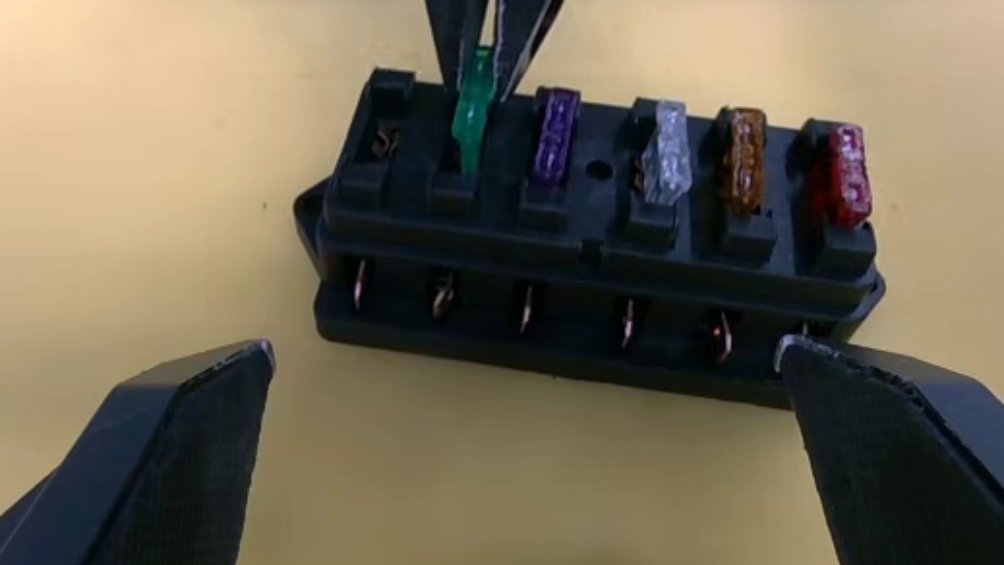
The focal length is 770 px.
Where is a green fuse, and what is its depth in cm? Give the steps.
Position in the image: (472, 117)
Edge pixels: (460, 165), (486, 44)
Apparent size = √((486 − 460)² + (165 − 44)²) = 124 px
True size ≈ 2.0 cm
Depth = focal length × true size ÷ apparent size = 770 × 2.0 ÷ 124 = 12.4 cm
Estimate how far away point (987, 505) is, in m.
0.062
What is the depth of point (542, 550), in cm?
12.0
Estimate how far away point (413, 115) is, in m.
0.138
